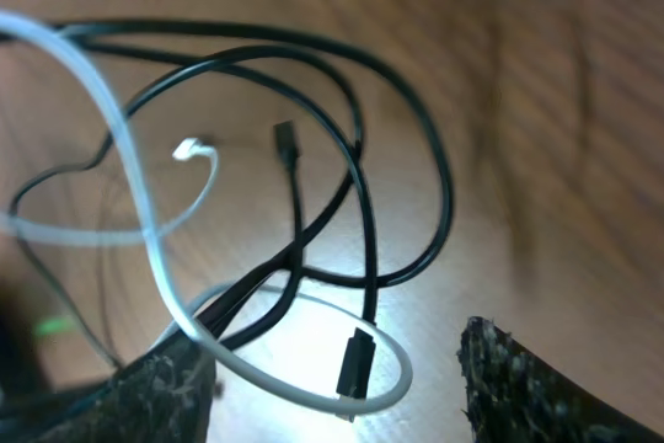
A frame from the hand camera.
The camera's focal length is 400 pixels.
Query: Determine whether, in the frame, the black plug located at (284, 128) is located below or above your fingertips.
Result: above
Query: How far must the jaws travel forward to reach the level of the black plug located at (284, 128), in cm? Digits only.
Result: 19
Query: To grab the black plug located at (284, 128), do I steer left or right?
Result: left
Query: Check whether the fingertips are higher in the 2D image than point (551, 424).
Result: yes
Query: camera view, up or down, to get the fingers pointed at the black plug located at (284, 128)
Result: up
